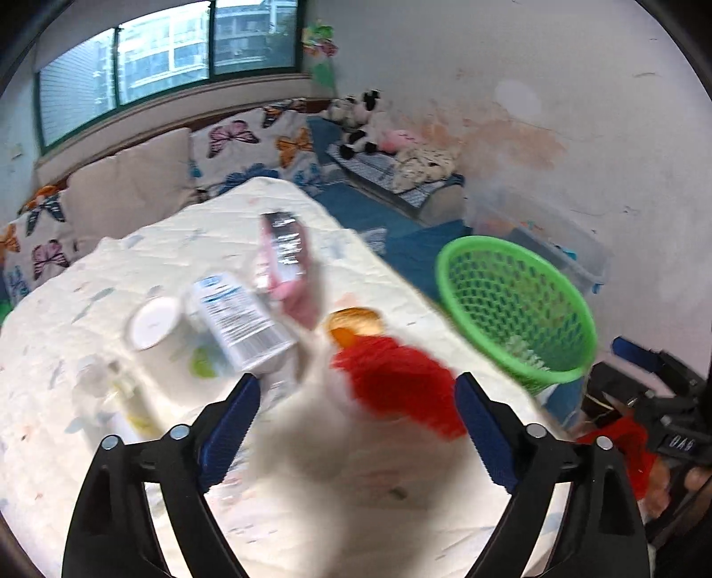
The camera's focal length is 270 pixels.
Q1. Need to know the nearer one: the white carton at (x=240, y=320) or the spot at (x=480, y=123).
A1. The white carton at (x=240, y=320)

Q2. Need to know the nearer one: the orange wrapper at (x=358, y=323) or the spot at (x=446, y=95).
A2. The orange wrapper at (x=358, y=323)

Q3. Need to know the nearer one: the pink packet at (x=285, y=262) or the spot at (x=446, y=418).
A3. The spot at (x=446, y=418)

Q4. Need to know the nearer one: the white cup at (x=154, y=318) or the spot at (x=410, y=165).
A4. The white cup at (x=154, y=318)

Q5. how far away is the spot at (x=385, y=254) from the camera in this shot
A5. About 86.1 cm

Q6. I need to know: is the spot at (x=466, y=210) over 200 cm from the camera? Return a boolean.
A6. False

